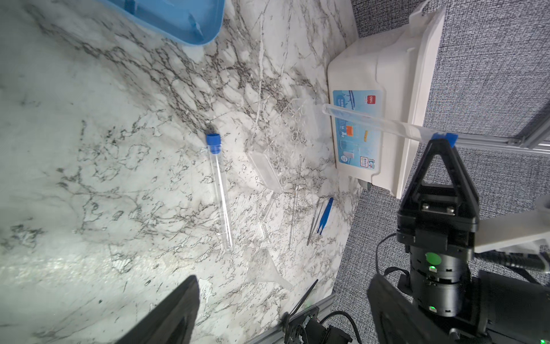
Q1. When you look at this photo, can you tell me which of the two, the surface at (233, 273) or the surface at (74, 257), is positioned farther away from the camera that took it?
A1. Probably the surface at (233, 273).

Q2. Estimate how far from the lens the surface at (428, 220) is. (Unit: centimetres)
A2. Depth: 21 cm.

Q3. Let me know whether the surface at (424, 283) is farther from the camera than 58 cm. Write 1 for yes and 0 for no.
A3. 0

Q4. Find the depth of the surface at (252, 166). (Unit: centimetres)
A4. The depth is 29 cm.

